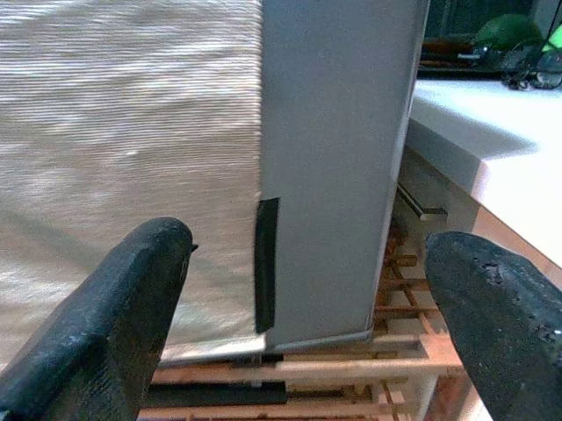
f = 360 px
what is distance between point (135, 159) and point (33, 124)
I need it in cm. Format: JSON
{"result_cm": 5.6}
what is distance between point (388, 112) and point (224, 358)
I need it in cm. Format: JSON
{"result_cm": 24.2}
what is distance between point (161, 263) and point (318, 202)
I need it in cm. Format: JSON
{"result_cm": 17.6}
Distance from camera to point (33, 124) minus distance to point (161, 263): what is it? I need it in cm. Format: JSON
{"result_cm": 11.9}
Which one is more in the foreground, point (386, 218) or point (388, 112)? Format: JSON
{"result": "point (388, 112)"}
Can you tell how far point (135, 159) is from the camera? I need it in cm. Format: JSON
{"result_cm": 21.0}
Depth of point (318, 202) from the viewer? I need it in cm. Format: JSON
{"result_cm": 24.5}
